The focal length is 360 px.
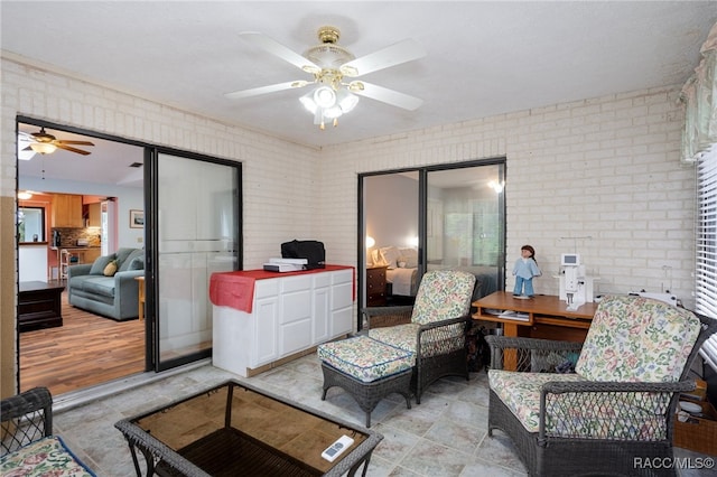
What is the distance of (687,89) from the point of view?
2.54 metres

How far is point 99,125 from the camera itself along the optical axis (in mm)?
2863

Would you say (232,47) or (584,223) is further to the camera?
(584,223)

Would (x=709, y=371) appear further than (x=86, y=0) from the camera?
Yes

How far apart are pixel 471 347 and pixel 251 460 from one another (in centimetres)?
238

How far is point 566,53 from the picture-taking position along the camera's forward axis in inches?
93.4

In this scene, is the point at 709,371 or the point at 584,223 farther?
the point at 584,223

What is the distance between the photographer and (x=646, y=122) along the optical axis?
2.95 meters

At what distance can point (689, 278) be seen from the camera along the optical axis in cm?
280

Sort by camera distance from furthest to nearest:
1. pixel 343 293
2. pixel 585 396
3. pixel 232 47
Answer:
pixel 343 293, pixel 232 47, pixel 585 396

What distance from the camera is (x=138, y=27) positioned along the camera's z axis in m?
2.10

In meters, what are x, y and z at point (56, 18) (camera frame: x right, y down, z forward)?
(-1.69, -1.23, 2.02)

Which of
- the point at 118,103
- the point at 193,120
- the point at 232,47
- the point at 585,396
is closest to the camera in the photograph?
the point at 585,396

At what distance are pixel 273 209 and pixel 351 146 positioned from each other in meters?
1.31

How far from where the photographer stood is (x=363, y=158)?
4578 millimetres

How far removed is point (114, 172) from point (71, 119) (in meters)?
4.74

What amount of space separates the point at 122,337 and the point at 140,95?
3017 millimetres

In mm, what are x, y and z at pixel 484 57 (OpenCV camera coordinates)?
(851, -1222, 2439)

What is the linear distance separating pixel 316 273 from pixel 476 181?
201cm

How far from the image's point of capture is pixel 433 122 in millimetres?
3863

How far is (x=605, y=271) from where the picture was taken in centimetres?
312

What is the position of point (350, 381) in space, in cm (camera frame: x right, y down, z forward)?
(-6, 102, 258)

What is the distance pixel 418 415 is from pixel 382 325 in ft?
3.19
